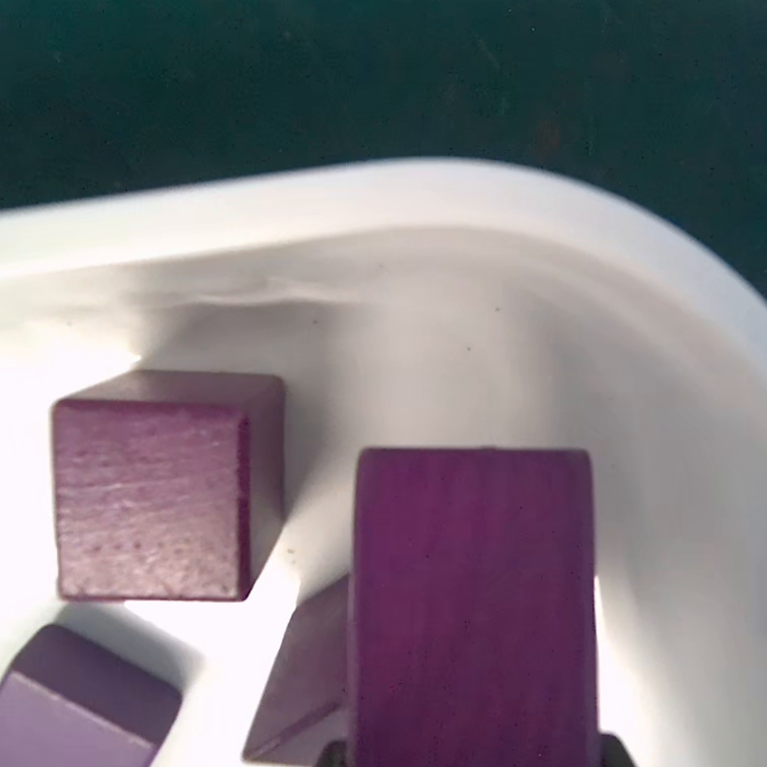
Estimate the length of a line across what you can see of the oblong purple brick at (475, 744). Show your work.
Actual size ≈ 2.9 cm
Edges: (347, 744), (600, 744)
Apparent size = 600 - 347 = 253 px
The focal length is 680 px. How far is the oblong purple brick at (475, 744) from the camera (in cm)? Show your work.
Depth = focal length · actual size / apparent size = 680 · 2.9 / 253 = 7.8 cm
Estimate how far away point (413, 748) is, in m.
0.079
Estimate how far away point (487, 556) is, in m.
0.081
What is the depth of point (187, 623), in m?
0.135
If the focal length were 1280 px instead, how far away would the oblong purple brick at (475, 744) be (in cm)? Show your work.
Depth = focal length · actual size / apparent size = 1280 · 2.9 / 253 = 14.7 cm
